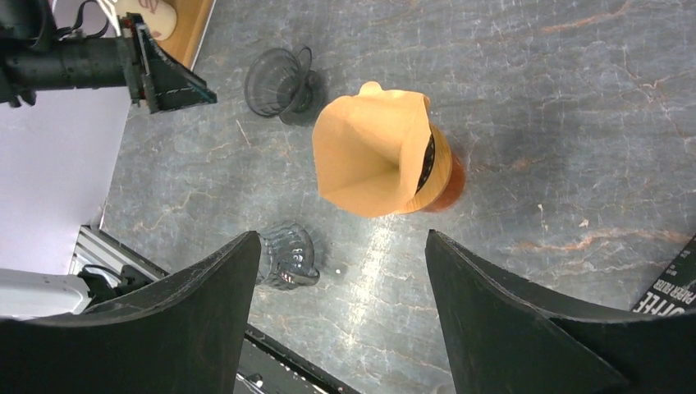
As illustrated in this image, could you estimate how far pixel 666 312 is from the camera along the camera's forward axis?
31.1 cm

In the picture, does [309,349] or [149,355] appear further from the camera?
[309,349]

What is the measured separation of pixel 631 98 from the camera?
389 mm

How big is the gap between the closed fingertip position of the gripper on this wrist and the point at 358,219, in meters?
0.38

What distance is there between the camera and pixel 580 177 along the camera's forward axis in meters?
0.41

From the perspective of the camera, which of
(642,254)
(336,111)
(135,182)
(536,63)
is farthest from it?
(135,182)

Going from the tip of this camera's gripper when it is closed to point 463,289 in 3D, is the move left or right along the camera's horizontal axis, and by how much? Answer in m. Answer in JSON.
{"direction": "right", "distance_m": 0.037}

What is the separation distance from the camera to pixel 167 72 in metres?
0.43

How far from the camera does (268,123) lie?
2.042 feet

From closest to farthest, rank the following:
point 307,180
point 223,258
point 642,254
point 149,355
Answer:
point 149,355, point 223,258, point 642,254, point 307,180

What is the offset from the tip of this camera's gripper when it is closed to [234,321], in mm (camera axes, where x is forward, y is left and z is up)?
(-34, 35, -23)

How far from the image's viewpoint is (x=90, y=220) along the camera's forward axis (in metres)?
0.87

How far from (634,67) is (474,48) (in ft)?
0.59

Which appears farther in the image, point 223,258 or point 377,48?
point 377,48

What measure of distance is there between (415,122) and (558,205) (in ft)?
0.78

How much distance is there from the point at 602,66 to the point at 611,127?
0.07 meters

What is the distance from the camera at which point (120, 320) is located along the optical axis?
2.41 inches

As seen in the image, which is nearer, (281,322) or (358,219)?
(358,219)

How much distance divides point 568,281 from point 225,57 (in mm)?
676

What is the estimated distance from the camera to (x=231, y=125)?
0.66 meters

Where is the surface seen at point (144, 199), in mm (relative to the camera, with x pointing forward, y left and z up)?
(770, 443, -3)

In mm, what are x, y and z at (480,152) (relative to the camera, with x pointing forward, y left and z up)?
(457, -173, 59)

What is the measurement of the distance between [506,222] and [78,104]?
0.90 meters

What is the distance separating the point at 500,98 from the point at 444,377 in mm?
366

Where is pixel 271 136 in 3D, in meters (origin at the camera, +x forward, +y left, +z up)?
(0.617, 0.131, 0.107)

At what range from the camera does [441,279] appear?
0.13 m

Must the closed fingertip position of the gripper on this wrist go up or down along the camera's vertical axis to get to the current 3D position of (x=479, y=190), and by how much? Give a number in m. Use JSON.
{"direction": "up", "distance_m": 0.027}
